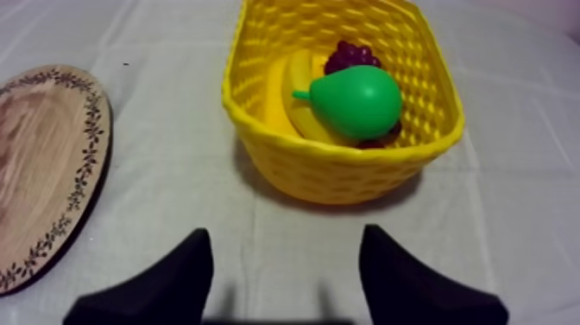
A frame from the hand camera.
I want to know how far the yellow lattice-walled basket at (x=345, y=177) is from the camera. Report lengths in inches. 9.0 in
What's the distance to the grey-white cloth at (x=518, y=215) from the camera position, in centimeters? 30.5 cm
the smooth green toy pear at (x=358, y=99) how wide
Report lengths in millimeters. 75 mm
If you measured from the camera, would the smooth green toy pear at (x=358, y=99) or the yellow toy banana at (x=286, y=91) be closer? the smooth green toy pear
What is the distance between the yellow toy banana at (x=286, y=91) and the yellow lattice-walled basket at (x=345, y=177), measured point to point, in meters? 0.141 m
